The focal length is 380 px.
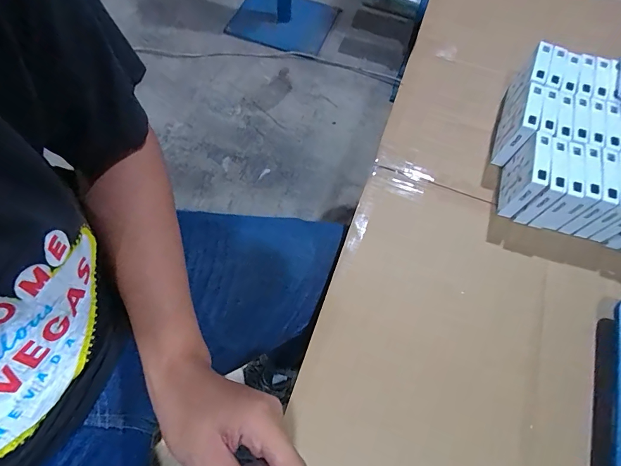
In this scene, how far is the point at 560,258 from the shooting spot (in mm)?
526

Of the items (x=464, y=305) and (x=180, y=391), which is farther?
(x=464, y=305)

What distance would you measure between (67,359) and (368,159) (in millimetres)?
1355

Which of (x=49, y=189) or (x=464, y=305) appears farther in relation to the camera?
(x=464, y=305)

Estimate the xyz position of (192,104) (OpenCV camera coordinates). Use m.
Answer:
(-0.500, -0.541, 1.607)

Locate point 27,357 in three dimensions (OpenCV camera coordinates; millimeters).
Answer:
(-208, 92, 270)

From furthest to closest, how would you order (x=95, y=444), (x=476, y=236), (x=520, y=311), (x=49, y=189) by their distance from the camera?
(x=476, y=236)
(x=520, y=311)
(x=95, y=444)
(x=49, y=189)

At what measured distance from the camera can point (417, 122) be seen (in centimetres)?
64.4

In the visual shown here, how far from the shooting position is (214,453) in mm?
254

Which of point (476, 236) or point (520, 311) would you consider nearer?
point (520, 311)

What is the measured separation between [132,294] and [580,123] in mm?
596

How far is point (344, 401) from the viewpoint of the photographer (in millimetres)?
453

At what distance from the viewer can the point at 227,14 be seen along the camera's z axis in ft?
6.507

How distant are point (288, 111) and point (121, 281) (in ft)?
4.490

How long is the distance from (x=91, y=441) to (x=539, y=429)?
0.467 m

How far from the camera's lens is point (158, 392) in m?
0.291

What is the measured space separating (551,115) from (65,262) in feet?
1.955

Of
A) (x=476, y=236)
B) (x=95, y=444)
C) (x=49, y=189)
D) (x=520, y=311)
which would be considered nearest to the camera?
(x=49, y=189)

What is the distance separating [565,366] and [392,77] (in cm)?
148.6

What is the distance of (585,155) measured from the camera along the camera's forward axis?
0.507 metres

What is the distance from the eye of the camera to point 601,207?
1.582 ft

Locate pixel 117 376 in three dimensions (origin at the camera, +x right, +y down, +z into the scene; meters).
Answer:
(-0.187, 0.139, 0.356)

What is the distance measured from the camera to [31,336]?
0.266 metres
